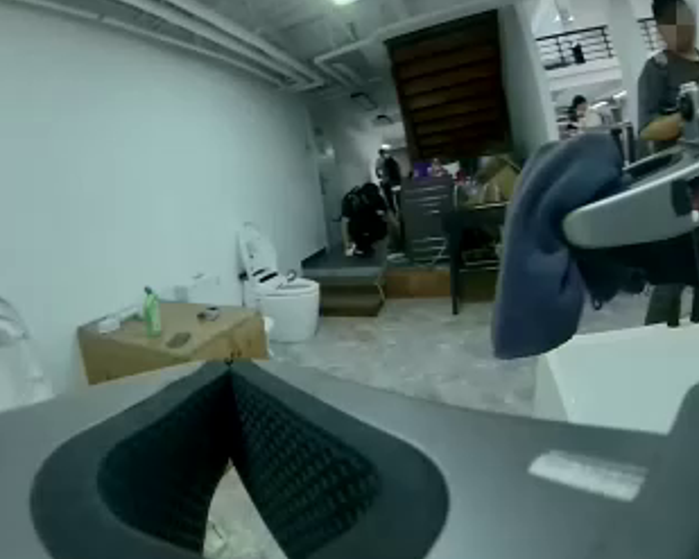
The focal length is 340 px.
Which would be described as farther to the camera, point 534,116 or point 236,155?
point 534,116

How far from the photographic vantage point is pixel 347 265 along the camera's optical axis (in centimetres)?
383.1

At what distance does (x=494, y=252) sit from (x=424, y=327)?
3.232ft

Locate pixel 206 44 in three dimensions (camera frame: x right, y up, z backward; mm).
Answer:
(-1029, 1843, -2106)

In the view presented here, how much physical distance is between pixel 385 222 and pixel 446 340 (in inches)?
75.00

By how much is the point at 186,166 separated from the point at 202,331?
1358 mm

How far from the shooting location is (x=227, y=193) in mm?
2606

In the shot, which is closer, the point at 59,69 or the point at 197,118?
the point at 59,69

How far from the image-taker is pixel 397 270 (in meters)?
3.53

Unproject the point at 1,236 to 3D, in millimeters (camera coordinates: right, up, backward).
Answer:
(-1485, 100, -992)

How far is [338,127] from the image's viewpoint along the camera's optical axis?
497.0cm

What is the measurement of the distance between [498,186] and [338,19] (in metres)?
2.04

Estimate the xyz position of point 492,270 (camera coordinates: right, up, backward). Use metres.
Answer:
(1.232, 0.047, -3.096)

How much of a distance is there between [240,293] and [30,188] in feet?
6.09

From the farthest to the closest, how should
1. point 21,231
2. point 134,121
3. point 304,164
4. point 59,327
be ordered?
point 304,164
point 134,121
point 59,327
point 21,231

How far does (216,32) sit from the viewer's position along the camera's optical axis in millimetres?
1910

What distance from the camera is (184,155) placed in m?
2.11

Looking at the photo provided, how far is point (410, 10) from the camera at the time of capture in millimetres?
2719

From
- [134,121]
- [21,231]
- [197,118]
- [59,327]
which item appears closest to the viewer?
[21,231]

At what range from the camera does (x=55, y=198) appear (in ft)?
4.04

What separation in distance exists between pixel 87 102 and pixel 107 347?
4.423 feet

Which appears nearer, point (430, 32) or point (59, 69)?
point (59, 69)

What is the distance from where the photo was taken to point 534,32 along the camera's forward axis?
269.8cm
